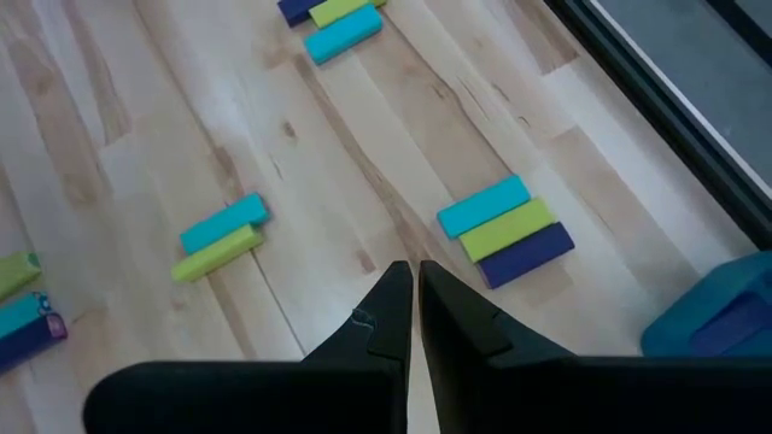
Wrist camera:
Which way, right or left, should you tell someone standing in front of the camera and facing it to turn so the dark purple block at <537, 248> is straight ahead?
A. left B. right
A. left
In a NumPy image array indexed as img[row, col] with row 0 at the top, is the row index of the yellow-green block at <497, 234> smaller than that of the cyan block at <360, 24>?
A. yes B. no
B. no
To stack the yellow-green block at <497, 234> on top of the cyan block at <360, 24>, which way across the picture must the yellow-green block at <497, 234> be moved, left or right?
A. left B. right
A. left
